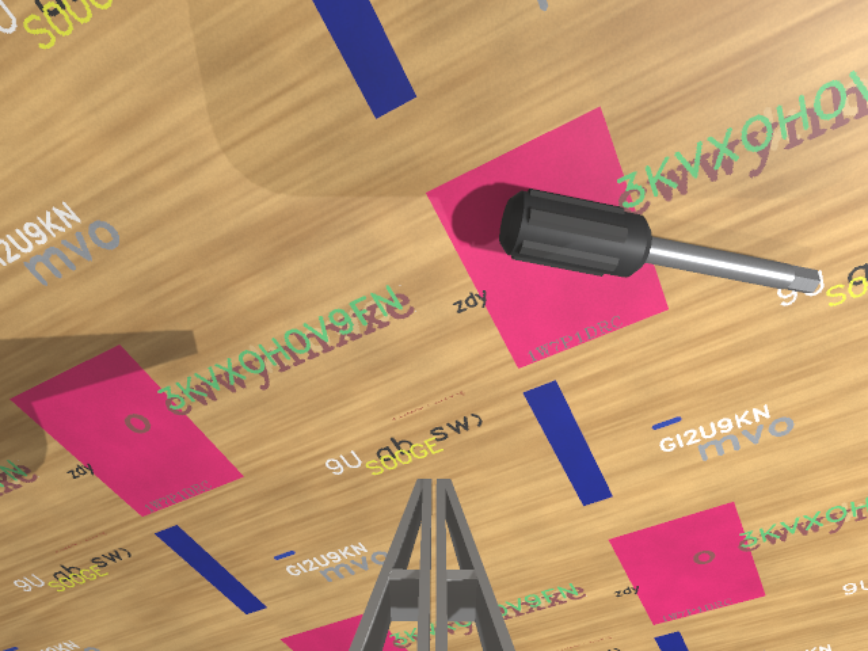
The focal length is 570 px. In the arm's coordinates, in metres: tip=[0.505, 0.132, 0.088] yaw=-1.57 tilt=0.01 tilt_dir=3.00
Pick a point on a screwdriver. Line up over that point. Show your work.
Screwdriver: pixel (623, 244)
Where the gripper would land: (436, 303)
Gap right in the image ~ 0.058 m
Gap up in the image ~ 0.033 m
Image right, in the arm's axes = (cos(yaw), sin(yaw)) = (cos(-1.57), sin(-1.57)) = (0.001, -1.000)
Image up, in the arm's axes = (-sin(yaw), cos(yaw)) = (1.000, 0.001)
Move = gap right * image right + gap up * image up = 0.058 * (0.001, -1.000) + 0.033 * (1.000, 0.001) = (0.033, -0.058) m
Goal = tip + move = (0.505, 0.132) + (0.033, -0.058) = (0.538, 0.074) m
Length of the move = sqrt(0.033**2 + (-0.058)**2) = 0.067 m
Lined up before the move (within 0.02 m)? 0.067 >= 0.02, so no
